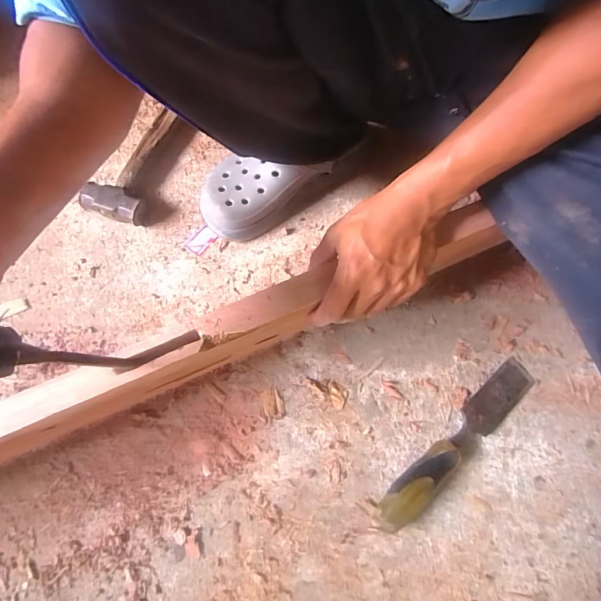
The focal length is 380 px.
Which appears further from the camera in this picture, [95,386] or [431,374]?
[431,374]

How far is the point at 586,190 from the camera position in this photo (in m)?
0.312

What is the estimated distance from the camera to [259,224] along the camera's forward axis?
0.514m

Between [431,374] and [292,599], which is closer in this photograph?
[292,599]

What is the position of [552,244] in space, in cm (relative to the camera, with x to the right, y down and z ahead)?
(21.8, -5.0, 34.7)

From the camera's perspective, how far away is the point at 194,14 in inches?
7.26

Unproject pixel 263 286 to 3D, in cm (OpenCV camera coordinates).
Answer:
(-5.1, -1.9, 50.3)

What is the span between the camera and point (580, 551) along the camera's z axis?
431 millimetres

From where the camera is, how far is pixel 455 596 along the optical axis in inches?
16.36

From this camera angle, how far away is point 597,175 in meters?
0.313

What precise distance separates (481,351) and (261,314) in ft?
0.968

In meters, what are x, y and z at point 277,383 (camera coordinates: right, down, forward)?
(-0.030, 0.099, 0.467)

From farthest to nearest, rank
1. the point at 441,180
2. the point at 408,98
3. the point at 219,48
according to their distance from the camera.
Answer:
the point at 408,98 → the point at 441,180 → the point at 219,48

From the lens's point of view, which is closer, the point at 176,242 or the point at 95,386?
the point at 95,386

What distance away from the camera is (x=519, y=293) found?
0.511 m

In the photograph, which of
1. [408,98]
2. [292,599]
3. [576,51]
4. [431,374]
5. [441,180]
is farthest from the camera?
[431,374]

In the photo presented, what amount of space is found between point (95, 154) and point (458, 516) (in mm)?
493

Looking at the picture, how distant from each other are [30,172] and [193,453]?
33.6 centimetres

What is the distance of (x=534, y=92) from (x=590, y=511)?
42.9 centimetres

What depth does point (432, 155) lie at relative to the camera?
0.322 metres

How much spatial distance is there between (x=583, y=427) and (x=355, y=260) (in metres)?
0.349

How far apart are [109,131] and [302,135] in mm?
202

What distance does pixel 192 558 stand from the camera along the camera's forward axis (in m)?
0.411
